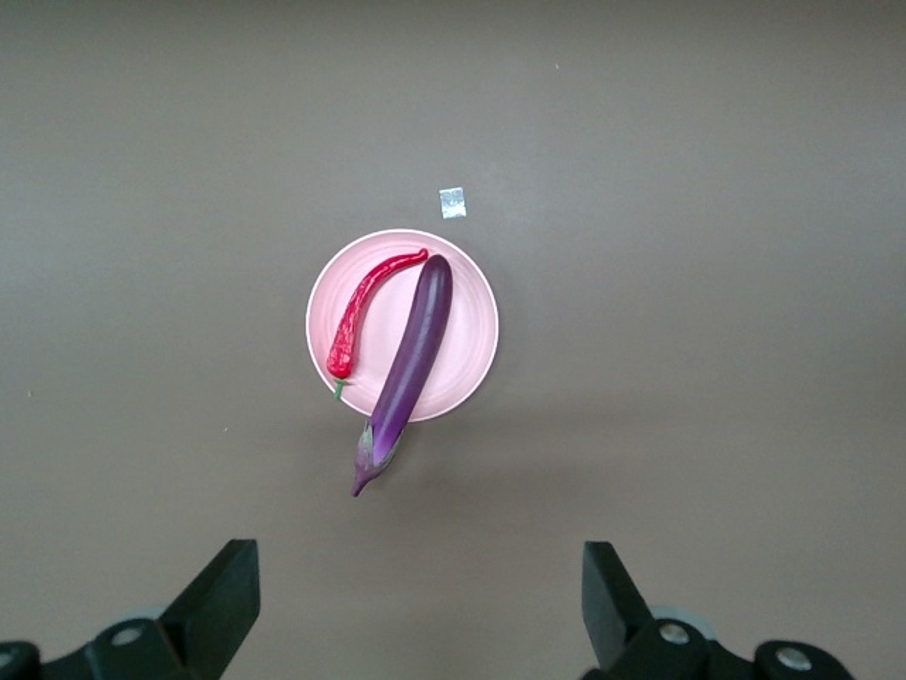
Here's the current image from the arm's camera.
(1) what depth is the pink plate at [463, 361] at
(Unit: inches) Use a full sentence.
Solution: Looking through the camera, the pink plate at [463, 361] is about 22.6 inches away.
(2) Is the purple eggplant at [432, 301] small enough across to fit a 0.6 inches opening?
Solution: Nope
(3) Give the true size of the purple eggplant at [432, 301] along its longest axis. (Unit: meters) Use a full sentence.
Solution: The overall length of the purple eggplant at [432, 301] works out to 0.233 meters.
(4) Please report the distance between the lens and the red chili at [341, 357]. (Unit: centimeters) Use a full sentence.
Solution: The distance between the lens and the red chili at [341, 357] is 55.9 centimeters.
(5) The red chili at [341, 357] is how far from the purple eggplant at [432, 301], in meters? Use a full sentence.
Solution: Measured point to point, the purple eggplant at [432, 301] and the red chili at [341, 357] are 0.110 meters apart.
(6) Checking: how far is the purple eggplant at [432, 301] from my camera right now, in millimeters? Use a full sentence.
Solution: In camera coordinates, the purple eggplant at [432, 301] has a depth of 546 millimeters.
